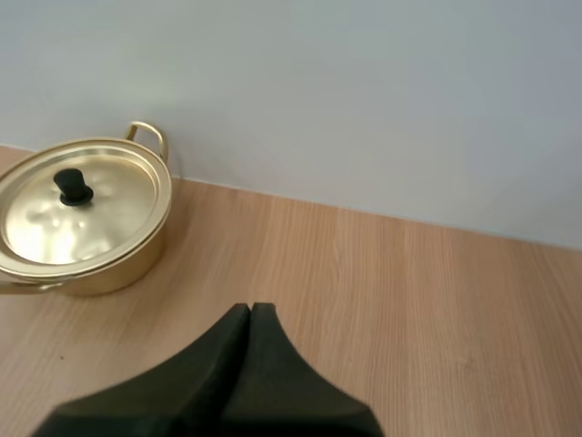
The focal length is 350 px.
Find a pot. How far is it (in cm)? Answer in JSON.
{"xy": [80, 214], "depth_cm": 31.5}
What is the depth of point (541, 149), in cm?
33.1
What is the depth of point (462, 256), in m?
0.408
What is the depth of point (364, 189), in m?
0.414
